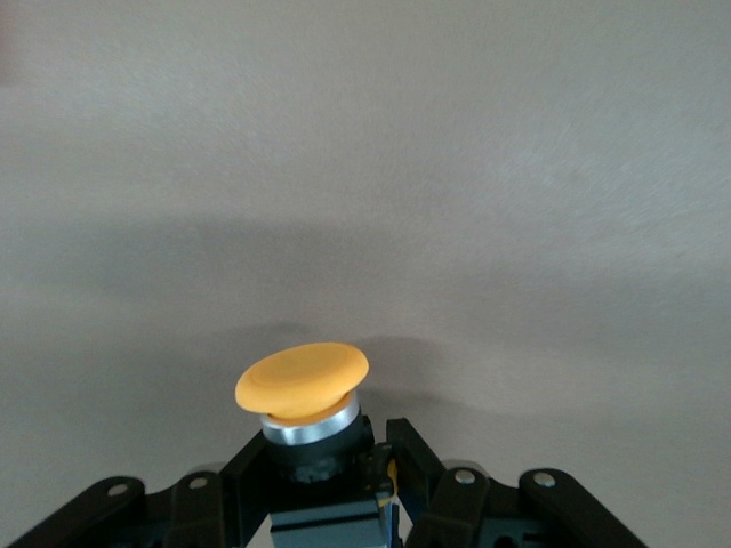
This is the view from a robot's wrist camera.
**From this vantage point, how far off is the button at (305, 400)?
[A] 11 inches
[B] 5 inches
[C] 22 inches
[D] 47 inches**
B

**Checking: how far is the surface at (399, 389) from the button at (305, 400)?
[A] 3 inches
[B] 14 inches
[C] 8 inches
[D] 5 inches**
A

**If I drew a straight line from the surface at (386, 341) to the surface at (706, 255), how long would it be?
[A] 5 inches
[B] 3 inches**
A

